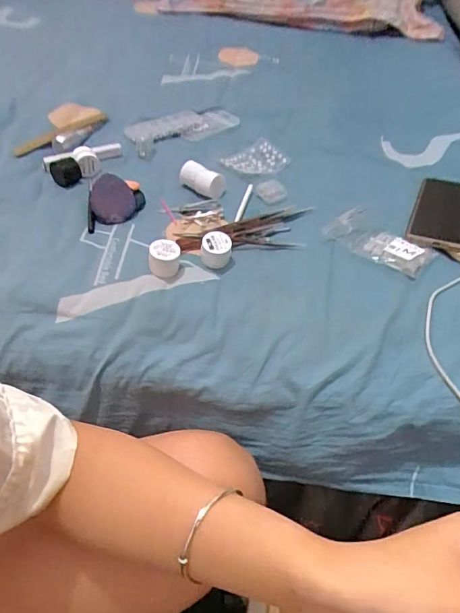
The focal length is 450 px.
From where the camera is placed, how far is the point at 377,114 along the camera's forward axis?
0.81 m

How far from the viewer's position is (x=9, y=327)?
47.9 cm

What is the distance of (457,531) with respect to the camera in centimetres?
23.8

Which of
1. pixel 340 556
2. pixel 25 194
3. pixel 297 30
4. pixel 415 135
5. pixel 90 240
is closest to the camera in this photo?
pixel 340 556

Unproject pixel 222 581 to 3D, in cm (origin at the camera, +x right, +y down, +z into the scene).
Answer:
(-0.4, 16.2, 26.8)

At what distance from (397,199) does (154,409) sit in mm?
414

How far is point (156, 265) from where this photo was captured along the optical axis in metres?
0.51

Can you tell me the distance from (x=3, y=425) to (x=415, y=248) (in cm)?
46.4

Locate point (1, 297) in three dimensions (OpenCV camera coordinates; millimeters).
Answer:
(-246, -10, 490)

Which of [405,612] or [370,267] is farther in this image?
[370,267]

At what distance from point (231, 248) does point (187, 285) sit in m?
0.07

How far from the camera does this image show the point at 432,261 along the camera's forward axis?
1.743ft

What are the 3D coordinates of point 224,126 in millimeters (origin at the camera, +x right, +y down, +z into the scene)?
(-8, -295, 747)

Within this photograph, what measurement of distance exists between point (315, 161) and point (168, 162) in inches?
8.88

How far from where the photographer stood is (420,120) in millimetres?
801

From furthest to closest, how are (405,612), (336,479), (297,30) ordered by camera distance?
(297,30) > (336,479) > (405,612)

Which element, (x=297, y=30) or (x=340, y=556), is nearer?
(x=340, y=556)

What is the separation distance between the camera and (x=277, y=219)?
0.58 metres

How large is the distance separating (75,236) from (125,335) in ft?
0.51

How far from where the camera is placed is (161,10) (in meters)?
1.24

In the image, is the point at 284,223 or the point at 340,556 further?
the point at 284,223

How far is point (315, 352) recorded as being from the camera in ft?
1.53

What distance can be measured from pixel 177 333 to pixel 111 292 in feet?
0.29
